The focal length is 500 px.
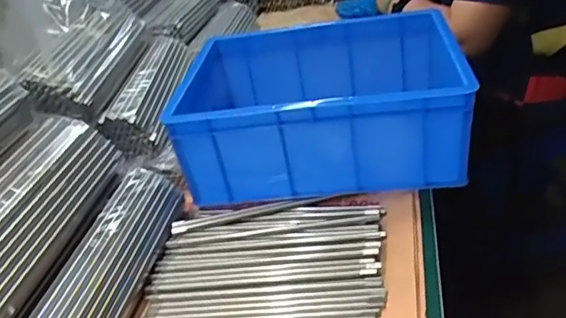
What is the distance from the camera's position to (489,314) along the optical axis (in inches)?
56.86

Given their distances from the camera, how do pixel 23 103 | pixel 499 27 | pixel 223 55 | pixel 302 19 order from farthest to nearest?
1. pixel 302 19
2. pixel 499 27
3. pixel 223 55
4. pixel 23 103

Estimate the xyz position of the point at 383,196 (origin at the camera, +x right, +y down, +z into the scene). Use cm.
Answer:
(11.8, 4.4, 58.2)

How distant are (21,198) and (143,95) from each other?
236 millimetres

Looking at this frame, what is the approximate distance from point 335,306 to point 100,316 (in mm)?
216

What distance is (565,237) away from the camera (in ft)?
4.73

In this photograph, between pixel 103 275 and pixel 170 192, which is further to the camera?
pixel 170 192

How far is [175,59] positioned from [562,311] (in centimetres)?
132.9

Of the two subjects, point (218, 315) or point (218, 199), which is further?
point (218, 199)

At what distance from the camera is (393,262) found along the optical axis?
1.624 ft

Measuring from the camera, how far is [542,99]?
106.7 cm

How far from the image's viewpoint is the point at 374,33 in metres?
0.71

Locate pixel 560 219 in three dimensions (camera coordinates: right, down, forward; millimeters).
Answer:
(807, 177, 1418)

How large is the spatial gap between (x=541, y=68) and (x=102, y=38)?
84.1cm

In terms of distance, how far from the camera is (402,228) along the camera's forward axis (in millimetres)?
528

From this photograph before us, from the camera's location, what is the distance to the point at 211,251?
0.55 m

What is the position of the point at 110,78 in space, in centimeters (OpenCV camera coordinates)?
(-23.3, -10.8, 69.1)

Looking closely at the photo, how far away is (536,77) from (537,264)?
687 millimetres

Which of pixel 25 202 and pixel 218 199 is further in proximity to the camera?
pixel 218 199

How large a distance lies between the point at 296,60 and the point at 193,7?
18.80 inches

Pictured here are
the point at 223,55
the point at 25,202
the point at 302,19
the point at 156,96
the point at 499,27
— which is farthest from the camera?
the point at 302,19

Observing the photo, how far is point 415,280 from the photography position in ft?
1.53

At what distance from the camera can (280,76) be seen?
2.566 ft
